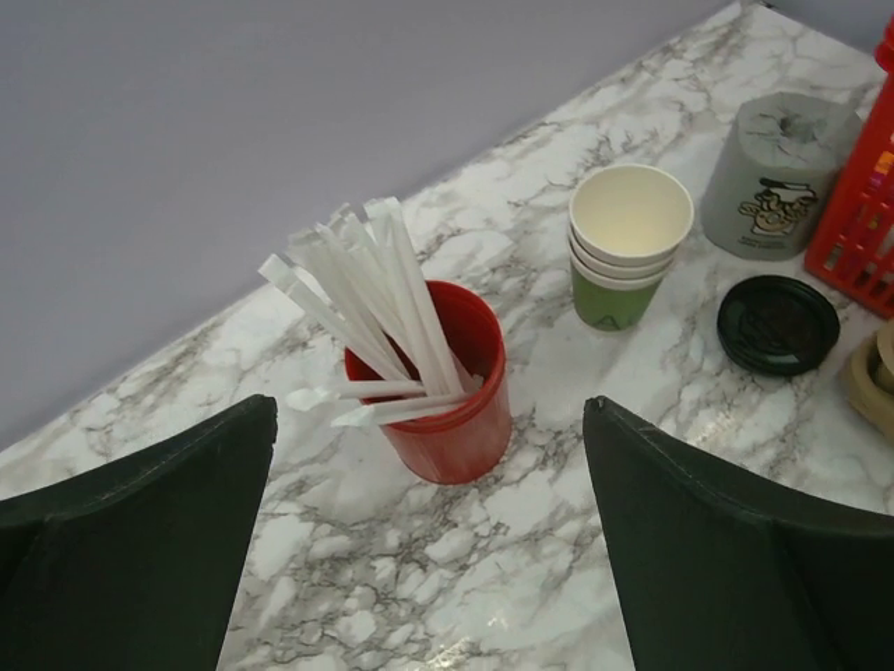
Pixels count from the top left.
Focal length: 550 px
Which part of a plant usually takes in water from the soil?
The roots
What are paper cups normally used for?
Holding drinks
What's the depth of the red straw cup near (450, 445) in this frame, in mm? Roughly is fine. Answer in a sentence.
The camera is 376 mm from the red straw cup near (450, 445).
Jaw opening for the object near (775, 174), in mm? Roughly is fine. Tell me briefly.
Around 92 mm across.
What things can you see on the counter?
There is a red cup holding wrapped straws, a stack of paper cups, a grey wrapped roll, a black lid, part of a red plastic basket and part of a tan roll.
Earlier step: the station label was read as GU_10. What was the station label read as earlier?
The station label was read as GU_10.
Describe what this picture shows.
Two dark gripper fingers reach over a marble-patterned surface toward a red container of white sticks, with paper cups and other items to the right.
